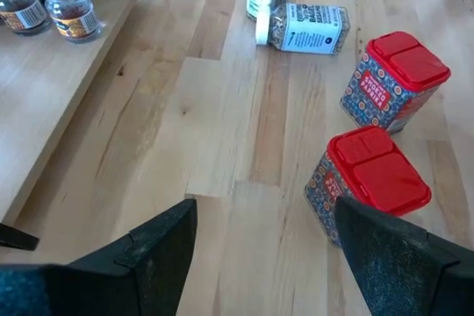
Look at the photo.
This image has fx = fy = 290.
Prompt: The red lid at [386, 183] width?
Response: 0.064 meters

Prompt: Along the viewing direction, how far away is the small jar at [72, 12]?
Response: 0.274 meters

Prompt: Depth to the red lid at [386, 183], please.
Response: 0.186 meters

